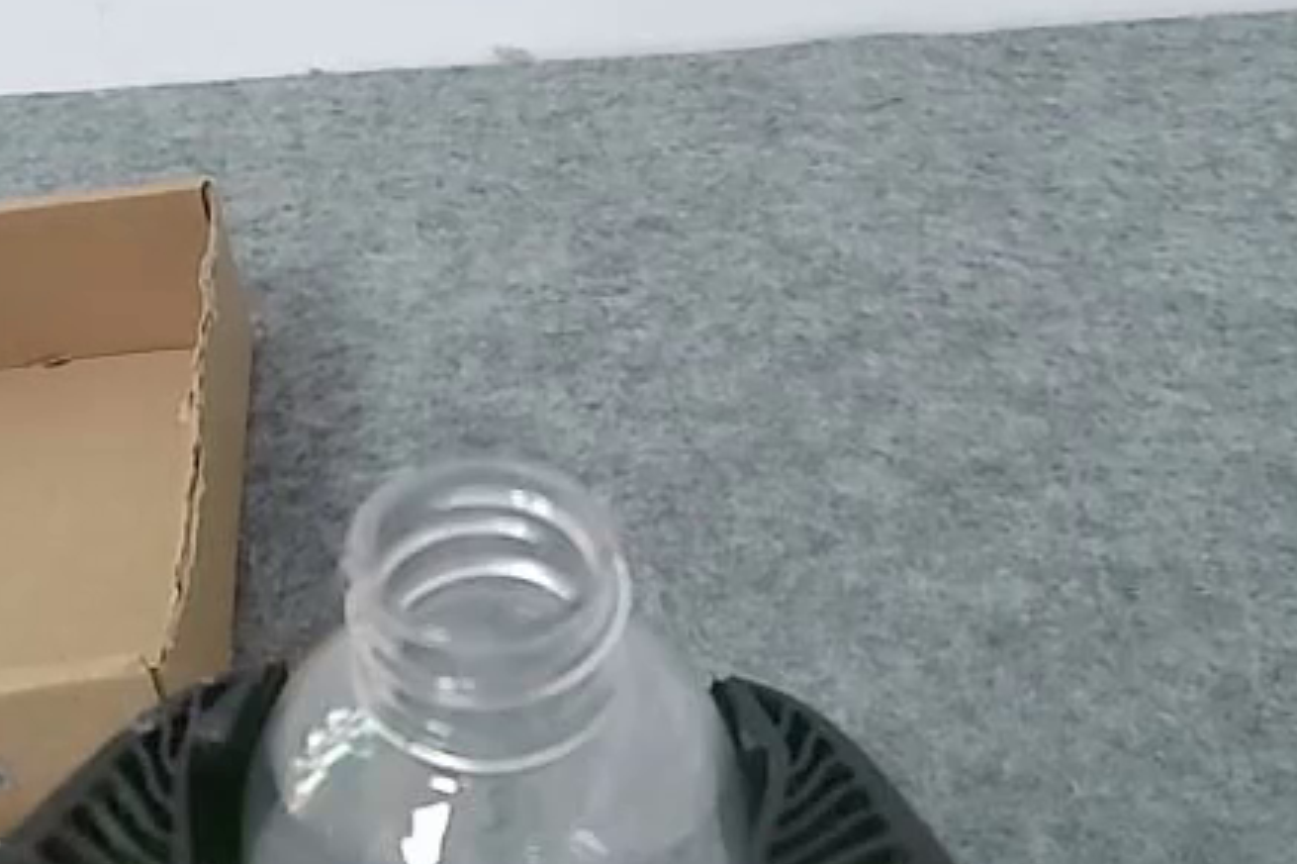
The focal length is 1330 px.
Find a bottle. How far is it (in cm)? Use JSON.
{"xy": [491, 803], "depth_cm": 10.6}
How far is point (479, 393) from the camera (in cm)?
36.1
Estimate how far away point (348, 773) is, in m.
0.11
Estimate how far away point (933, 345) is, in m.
0.36
